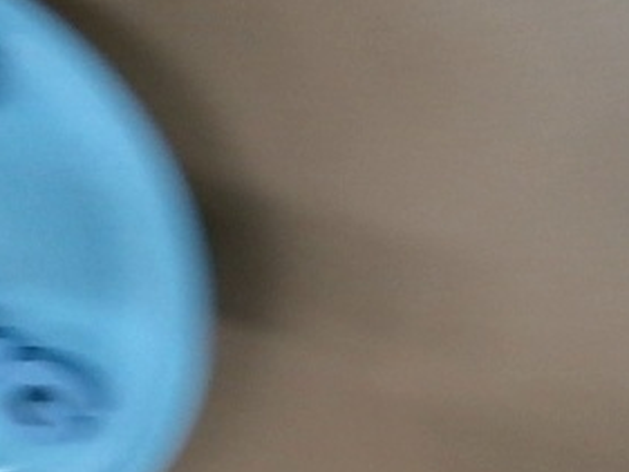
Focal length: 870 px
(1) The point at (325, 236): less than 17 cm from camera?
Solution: no
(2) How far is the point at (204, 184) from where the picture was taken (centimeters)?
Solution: The distance between the lens and the point at (204, 184) is 24.7 cm.
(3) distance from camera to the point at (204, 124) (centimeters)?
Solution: The depth of the point at (204, 124) is 24.1 cm.
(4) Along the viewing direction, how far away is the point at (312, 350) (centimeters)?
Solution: The point at (312, 350) sits 26.5 cm from the camera.
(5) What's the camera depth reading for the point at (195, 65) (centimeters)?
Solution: Along the camera's viewing axis, the point at (195, 65) is 23.5 cm out.
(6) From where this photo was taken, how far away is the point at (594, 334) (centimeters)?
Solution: From where the picture was taken, the point at (594, 334) is about 25.7 cm away.
